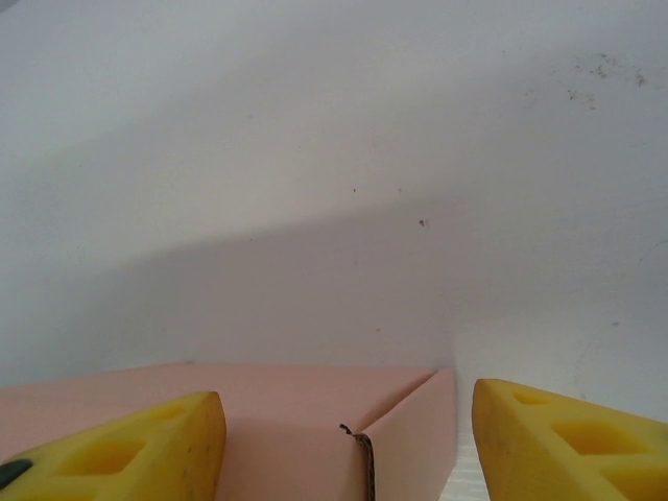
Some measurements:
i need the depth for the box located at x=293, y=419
10.1 cm.

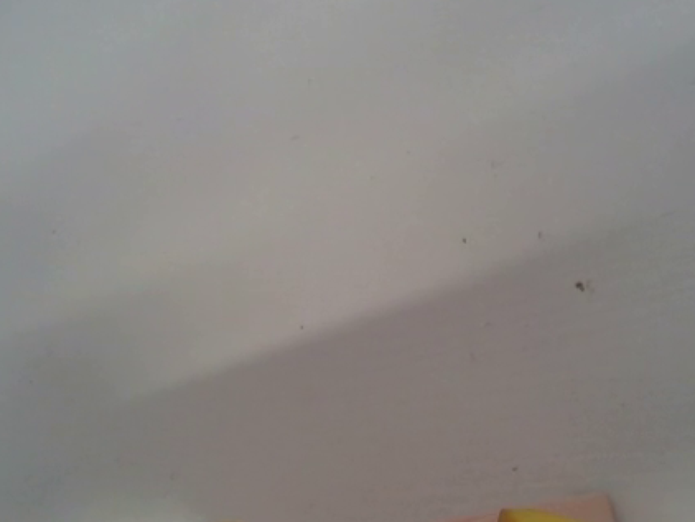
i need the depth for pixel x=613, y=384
16.9 cm.

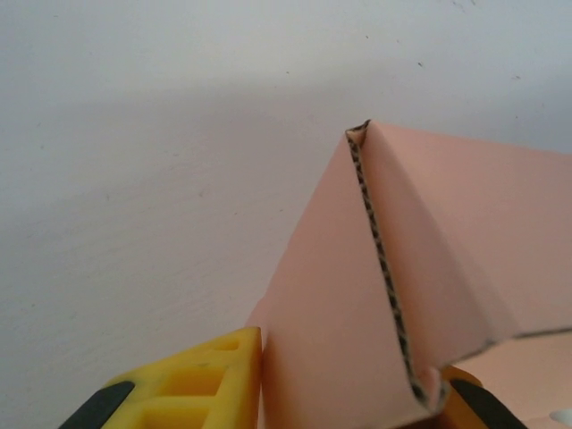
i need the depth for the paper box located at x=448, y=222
5.3 cm.

